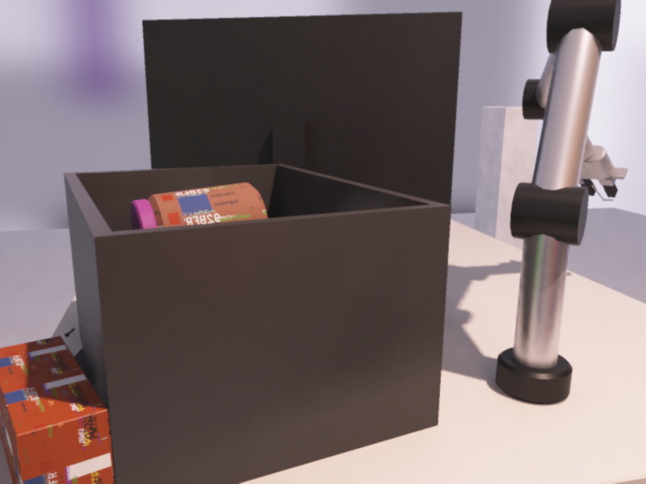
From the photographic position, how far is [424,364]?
54.0 cm

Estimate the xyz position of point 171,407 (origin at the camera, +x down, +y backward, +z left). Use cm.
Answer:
(12.6, -43.5, 11.5)

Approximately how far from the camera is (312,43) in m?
0.933

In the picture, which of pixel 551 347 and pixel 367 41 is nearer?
pixel 551 347

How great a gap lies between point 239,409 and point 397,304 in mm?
163

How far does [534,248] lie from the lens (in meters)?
0.588

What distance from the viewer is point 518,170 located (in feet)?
6.859

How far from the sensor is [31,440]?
1.270ft

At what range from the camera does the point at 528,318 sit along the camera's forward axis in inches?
23.83

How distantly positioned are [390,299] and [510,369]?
19.8cm

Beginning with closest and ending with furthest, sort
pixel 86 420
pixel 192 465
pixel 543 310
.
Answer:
1. pixel 86 420
2. pixel 192 465
3. pixel 543 310

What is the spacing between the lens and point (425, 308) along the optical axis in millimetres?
526

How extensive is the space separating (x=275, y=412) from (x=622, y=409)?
37.3 cm

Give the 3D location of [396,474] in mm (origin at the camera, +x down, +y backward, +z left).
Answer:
(199, -489, -63)

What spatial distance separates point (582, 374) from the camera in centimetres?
67.4

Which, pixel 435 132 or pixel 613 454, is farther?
pixel 435 132

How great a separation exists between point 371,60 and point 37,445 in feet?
2.408

